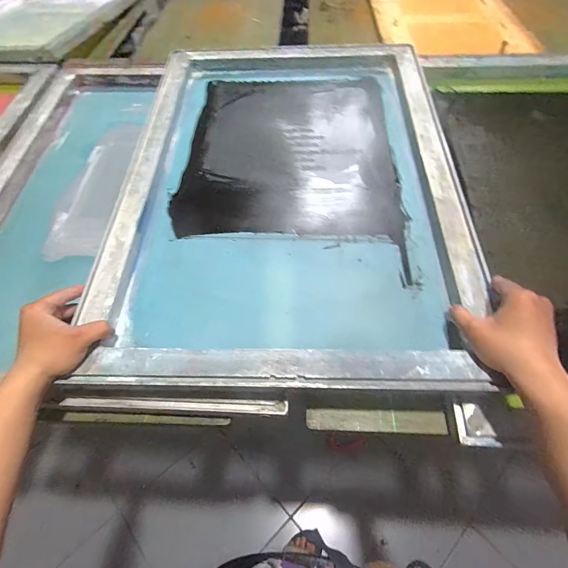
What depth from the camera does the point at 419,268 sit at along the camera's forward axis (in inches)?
17.29

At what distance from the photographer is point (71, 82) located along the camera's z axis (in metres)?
0.74

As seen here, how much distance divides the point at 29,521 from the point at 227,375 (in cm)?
121.2

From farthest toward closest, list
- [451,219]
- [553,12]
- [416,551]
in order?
[553,12] → [416,551] → [451,219]

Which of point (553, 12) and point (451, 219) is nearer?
point (451, 219)

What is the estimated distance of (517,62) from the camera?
2.311 ft

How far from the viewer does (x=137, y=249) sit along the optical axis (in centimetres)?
46.8

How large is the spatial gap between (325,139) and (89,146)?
0.44m

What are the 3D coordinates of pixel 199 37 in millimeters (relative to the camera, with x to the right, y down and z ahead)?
(-258, -751, 1064)

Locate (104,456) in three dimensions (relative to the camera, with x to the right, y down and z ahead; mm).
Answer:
(-629, 608, 1177)

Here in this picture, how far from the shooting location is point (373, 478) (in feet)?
3.69

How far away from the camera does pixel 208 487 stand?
1.19 meters

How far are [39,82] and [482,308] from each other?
92.9cm

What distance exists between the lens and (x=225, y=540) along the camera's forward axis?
1082 millimetres

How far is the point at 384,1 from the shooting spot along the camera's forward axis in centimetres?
111.7

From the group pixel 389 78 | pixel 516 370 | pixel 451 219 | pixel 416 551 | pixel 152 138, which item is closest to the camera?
pixel 516 370

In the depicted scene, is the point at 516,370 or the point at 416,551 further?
the point at 416,551

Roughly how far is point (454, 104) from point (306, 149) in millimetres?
335

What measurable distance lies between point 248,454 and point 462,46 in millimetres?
1421

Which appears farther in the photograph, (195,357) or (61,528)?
(61,528)

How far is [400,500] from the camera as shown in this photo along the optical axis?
1083 mm

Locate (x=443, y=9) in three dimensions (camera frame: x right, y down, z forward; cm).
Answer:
(48.2, -82.8, 105.8)

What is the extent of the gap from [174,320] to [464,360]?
326 mm
